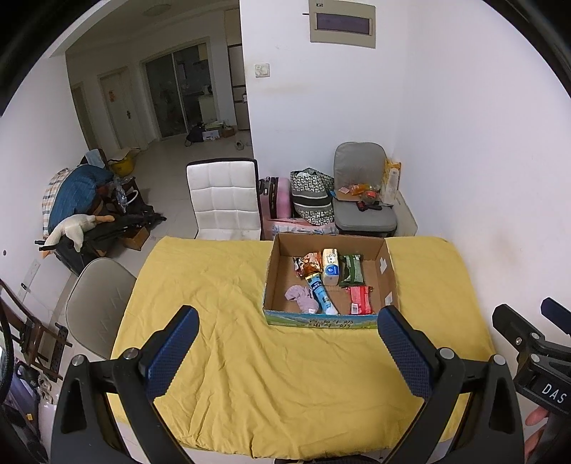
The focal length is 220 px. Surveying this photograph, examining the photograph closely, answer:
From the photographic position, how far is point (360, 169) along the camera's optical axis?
4.442 feet

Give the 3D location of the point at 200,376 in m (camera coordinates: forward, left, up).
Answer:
(0.456, 0.222, -0.343)

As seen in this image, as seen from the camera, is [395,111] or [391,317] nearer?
[391,317]

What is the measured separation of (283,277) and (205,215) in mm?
766

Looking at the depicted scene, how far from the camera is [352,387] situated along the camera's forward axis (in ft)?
1.423

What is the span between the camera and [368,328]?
53.5cm

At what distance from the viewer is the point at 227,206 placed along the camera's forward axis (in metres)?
1.167

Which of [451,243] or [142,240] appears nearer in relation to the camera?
[451,243]

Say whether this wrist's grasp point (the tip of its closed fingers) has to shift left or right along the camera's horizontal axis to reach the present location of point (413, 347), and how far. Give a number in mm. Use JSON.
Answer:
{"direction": "right", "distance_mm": 53}

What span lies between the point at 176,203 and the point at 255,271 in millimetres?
2019

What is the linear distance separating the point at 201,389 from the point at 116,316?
51.6 cm

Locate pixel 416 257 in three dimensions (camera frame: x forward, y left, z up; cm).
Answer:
(67.9, -46.1, -5.2)

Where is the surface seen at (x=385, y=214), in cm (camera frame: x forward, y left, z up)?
(129.2, -63.5, 18.0)

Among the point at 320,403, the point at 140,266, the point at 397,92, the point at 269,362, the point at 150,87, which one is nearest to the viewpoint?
the point at 320,403

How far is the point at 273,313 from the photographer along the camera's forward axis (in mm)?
498

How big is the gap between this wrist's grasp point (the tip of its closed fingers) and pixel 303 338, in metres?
0.458

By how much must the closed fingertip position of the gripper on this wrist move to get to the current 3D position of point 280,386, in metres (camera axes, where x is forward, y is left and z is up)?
(0.317, 0.013, -0.311)

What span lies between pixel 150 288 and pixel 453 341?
3.178ft

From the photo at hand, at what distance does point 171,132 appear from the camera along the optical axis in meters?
3.922

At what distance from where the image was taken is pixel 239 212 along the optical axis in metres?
1.177

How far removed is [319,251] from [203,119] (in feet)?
14.424

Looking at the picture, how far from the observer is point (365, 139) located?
1.279 meters

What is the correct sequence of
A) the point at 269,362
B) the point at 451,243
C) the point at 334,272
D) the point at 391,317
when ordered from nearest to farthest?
1. the point at 391,317
2. the point at 269,362
3. the point at 334,272
4. the point at 451,243

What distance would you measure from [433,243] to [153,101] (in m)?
5.291

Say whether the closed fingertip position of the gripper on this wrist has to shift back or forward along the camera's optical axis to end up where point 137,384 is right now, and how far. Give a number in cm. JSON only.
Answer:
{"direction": "back", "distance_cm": 8.1}

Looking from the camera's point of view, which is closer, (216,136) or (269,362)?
(269,362)

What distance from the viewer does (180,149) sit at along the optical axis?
339.1 centimetres
